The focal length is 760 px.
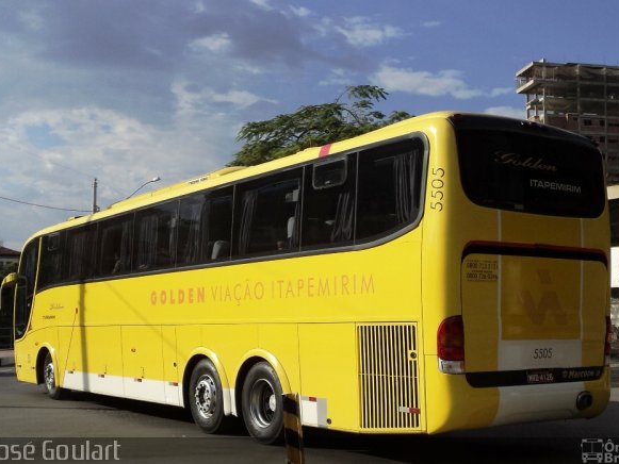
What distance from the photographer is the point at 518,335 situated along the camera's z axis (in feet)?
23.9

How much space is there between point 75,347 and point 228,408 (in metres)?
5.43

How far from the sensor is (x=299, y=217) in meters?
8.62

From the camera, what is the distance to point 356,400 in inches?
293

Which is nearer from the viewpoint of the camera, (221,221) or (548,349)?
(548,349)

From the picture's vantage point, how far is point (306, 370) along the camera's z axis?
824 centimetres

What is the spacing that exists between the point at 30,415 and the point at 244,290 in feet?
16.7

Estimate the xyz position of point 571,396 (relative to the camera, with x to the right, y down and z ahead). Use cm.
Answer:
(261, 164, 754)

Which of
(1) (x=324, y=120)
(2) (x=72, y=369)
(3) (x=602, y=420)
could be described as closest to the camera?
(3) (x=602, y=420)

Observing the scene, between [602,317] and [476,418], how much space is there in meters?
2.15

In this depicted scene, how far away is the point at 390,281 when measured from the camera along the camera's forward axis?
7.27 m

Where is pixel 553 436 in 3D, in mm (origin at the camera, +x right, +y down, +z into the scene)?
(3099, 2604, 9609)

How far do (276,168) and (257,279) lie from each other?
53.6 inches

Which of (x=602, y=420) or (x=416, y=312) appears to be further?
(x=602, y=420)

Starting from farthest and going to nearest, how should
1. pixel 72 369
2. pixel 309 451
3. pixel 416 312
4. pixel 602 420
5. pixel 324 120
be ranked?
pixel 324 120 → pixel 72 369 → pixel 602 420 → pixel 309 451 → pixel 416 312

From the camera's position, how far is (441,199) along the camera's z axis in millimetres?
6980

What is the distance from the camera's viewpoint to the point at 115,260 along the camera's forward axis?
1257 centimetres

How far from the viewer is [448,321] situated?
6.83 m

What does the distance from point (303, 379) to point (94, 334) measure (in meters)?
6.10

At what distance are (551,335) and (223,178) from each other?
4.86 meters

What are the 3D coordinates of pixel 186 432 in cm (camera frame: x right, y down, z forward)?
(-165, 270, 1024)

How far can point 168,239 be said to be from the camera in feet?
36.5

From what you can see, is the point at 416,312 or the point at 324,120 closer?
the point at 416,312
